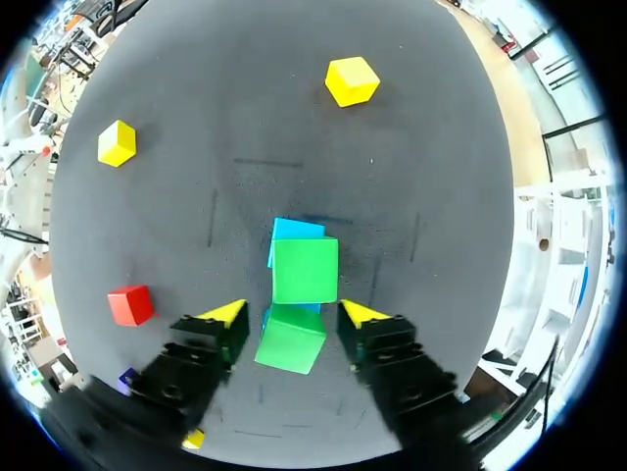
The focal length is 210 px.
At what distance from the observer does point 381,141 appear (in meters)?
0.15

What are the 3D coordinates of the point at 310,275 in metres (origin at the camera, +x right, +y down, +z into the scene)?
(0.004, 0.020, 0.089)

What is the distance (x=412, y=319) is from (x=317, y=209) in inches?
4.94

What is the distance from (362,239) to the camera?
0.15m

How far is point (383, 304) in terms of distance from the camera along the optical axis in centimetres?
14.7

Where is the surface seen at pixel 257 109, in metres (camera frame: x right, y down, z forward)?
(-0.035, -0.095, 0.144)

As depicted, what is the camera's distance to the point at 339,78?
0.12 metres

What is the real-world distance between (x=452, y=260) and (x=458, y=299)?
1.74 inches

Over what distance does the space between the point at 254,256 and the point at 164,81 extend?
0.21 meters

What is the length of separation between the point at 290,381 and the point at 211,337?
13.1 cm

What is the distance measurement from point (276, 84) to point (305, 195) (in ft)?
0.33

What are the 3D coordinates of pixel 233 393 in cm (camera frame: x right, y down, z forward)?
(-6.5, 16.1, 14.6)

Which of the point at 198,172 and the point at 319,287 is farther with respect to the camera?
the point at 198,172

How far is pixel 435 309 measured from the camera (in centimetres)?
14.8

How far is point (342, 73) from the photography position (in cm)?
11.8

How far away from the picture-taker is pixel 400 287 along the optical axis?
147 mm

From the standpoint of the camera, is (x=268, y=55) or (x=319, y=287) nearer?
(x=319, y=287)

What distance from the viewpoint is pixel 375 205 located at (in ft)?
0.48

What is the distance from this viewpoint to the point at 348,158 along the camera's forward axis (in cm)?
14.6

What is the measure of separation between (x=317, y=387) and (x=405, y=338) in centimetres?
13.3

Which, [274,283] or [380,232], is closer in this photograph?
[274,283]
